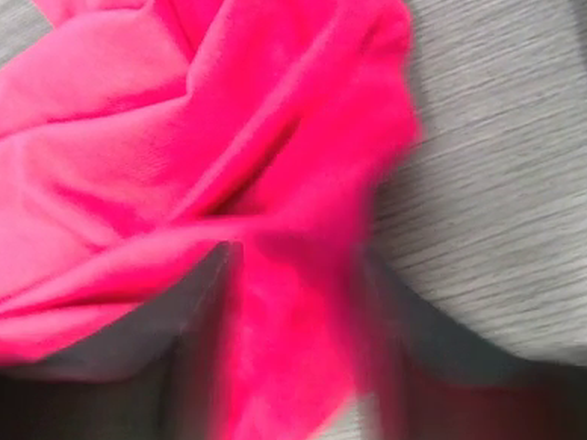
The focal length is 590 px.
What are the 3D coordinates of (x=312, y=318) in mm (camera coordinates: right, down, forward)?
(6, 31, 188)

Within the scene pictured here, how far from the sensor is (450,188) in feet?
0.65

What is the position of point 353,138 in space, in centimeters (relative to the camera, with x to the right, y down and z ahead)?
(1.9, -2.6, 18.8)

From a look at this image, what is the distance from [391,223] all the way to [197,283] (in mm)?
105

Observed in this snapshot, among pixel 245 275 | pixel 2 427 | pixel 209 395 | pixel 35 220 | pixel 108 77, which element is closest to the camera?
pixel 2 427

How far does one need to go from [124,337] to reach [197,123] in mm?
119

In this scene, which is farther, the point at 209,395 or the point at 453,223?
the point at 453,223

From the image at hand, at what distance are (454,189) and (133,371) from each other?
5.83 inches

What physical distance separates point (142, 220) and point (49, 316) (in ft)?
0.17

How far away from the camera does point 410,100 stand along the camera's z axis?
0.659 ft

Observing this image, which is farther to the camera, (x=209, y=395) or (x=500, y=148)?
(x=500, y=148)

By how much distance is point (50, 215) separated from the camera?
224mm

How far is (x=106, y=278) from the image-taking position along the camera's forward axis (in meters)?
0.21

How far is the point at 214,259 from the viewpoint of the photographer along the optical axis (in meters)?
0.13

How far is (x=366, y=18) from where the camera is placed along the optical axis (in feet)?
0.62

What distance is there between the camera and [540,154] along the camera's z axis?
7.40 inches

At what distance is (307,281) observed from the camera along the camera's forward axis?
18.7cm

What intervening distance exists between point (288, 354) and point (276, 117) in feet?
0.25

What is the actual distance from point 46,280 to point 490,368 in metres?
0.19

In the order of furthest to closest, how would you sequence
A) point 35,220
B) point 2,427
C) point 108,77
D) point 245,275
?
point 35,220
point 108,77
point 245,275
point 2,427

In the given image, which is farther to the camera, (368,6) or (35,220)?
(35,220)

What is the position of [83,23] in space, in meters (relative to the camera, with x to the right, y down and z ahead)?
(-0.073, -0.069, 0.205)

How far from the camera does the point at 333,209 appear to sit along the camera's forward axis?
186 millimetres
